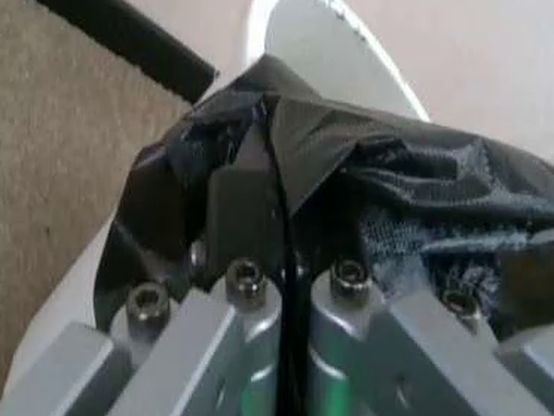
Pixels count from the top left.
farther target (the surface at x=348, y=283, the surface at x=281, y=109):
surface at x=281, y=109
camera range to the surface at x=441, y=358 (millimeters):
75
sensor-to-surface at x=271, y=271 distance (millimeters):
101
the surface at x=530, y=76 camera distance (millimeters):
739
